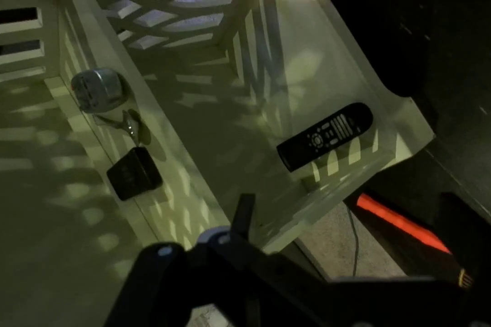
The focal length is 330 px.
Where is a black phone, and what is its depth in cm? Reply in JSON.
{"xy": [134, 175], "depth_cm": 39.6}
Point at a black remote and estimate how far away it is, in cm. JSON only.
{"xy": [325, 136], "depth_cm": 58.0}
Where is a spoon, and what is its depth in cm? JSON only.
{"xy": [133, 126], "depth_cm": 36.6}
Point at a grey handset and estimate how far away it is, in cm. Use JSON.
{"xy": [97, 90], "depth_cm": 35.0}
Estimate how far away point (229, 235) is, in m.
0.119
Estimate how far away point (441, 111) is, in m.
0.550
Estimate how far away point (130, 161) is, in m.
0.390
